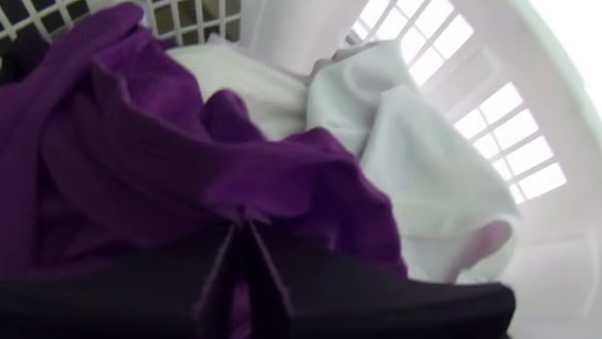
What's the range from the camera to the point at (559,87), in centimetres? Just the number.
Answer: 19.4
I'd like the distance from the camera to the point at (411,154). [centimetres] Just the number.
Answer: 24.3
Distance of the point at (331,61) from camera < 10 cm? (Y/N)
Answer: N
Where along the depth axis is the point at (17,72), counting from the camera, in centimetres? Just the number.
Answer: 19.9
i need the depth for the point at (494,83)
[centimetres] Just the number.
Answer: 23.5
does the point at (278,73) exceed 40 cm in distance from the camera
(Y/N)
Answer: N
